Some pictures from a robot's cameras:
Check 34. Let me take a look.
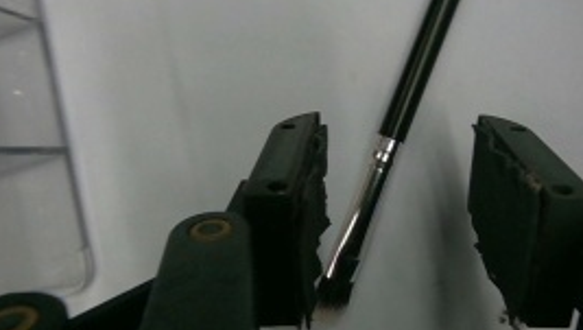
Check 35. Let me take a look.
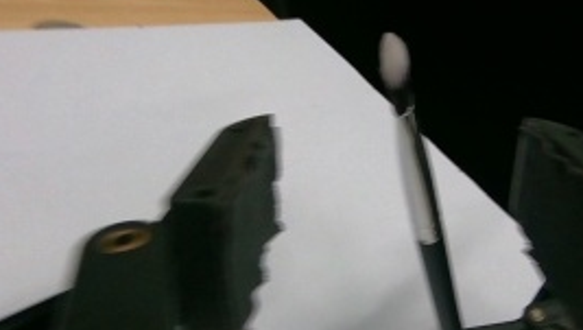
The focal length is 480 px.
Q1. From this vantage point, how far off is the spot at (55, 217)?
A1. The spot at (55, 217) sits about 0.265 m away.

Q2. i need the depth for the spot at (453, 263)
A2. The camera is 0.356 m from the spot at (453, 263).

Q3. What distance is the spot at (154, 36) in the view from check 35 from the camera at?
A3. Close to 0.411 m.

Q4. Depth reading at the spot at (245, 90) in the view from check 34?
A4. Close to 0.141 m.

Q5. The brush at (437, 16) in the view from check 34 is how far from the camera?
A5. 0.121 m, roughly.

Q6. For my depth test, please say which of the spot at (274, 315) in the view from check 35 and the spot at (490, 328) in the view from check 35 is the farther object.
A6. The spot at (274, 315) in the view from check 35 is farther.

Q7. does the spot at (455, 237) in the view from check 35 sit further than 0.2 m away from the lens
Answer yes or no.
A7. yes

